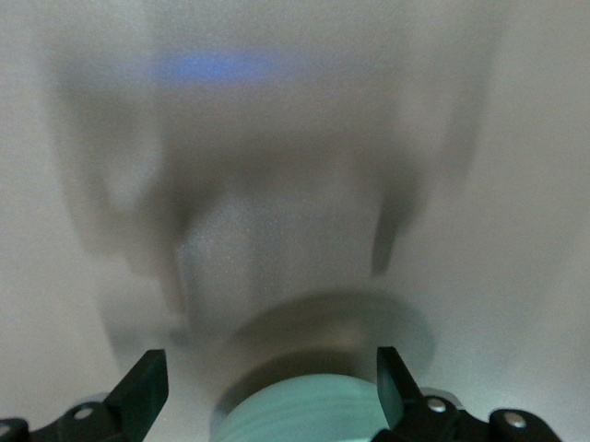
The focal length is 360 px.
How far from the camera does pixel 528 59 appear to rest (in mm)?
128

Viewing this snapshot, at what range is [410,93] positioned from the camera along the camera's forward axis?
128 millimetres

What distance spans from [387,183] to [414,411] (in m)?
0.08

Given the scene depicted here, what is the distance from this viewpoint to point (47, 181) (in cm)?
12.3

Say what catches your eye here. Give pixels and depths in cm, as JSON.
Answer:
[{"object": "green bowl", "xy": [304, 409], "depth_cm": 15.1}]

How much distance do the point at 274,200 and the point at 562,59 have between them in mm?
119

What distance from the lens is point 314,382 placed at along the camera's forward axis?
165 mm

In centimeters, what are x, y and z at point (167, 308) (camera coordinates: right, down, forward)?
(-5.8, 3.8, 15.9)

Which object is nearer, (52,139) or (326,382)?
(52,139)

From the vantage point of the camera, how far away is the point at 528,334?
0.687 ft

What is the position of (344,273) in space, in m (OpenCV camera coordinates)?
(0.022, 0.023, 0.165)

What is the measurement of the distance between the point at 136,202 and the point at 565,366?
275 mm

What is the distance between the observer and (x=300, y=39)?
113 millimetres

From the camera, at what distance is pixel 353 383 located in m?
0.17

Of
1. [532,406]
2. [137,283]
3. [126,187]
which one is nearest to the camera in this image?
[126,187]

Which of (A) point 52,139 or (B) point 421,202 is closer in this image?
(A) point 52,139

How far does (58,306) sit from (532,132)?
21.0 cm

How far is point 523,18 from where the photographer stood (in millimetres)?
120
